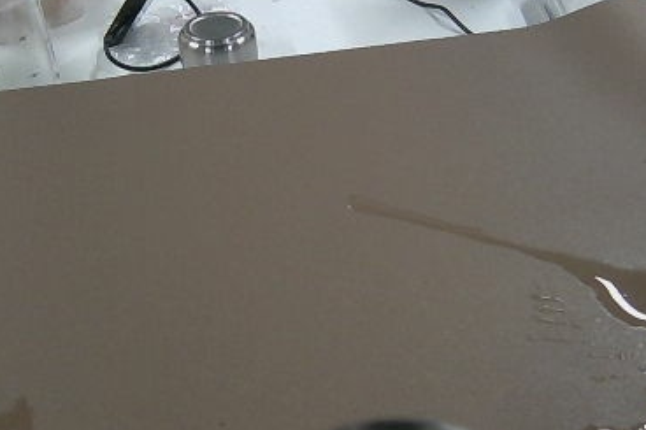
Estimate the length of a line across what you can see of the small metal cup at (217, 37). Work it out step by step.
True span ~ 5.3 cm
Edges: (180, 42), (253, 33)
Apparent span = sqrt((253 - 180)**2 + (42 - 33)**2) = 74 px
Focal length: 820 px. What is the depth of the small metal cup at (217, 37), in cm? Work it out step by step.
Distance from the camera = focal length * true span / apparent span = 820 * 5.3 / 74 = 58.7 cm
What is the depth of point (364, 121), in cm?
39.8
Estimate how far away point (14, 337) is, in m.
0.296
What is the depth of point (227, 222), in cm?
34.3
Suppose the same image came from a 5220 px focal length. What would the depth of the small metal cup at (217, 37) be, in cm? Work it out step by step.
Distance from the camera = focal length * true span / apparent span = 5220 * 5.3 / 74 = 373.9 cm
